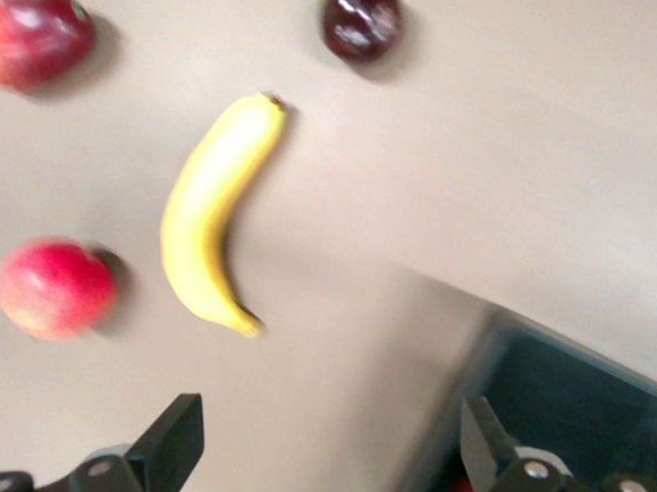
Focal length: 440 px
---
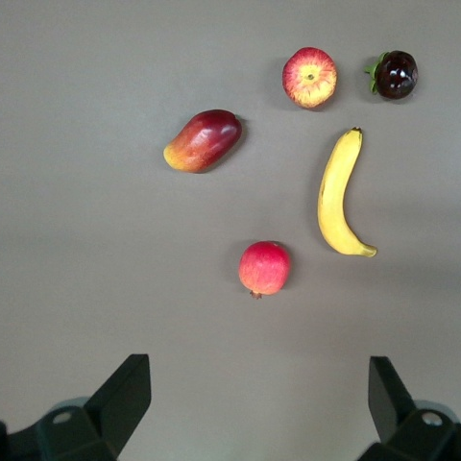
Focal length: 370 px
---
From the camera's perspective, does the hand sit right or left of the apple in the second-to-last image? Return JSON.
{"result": "right"}
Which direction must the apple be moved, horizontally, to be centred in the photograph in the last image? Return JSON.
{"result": "left"}
